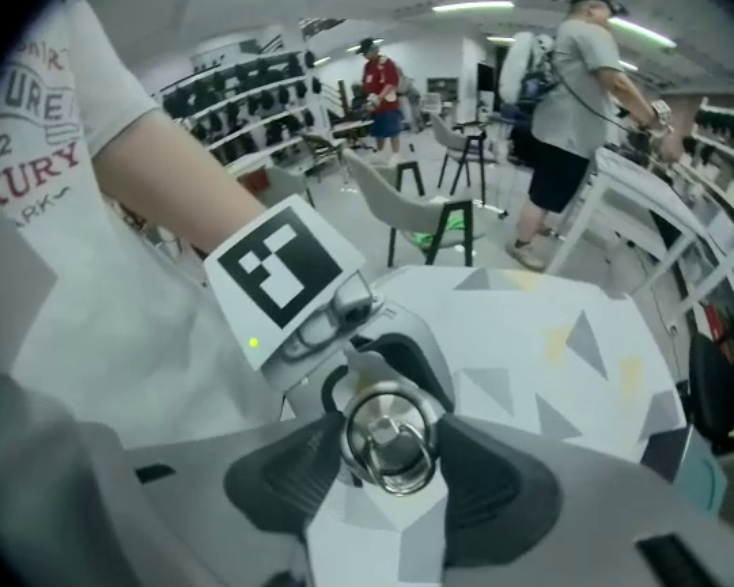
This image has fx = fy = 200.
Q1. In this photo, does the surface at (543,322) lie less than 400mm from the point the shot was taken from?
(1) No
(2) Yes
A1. (2)

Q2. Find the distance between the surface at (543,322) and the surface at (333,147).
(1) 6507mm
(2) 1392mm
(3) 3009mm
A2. (3)

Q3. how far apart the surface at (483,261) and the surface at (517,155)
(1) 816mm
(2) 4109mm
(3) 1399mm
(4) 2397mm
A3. (4)

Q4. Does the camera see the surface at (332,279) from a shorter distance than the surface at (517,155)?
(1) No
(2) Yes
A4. (2)

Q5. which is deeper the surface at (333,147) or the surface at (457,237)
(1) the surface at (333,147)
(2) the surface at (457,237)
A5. (1)

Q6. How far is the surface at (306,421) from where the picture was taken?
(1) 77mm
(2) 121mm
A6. (1)

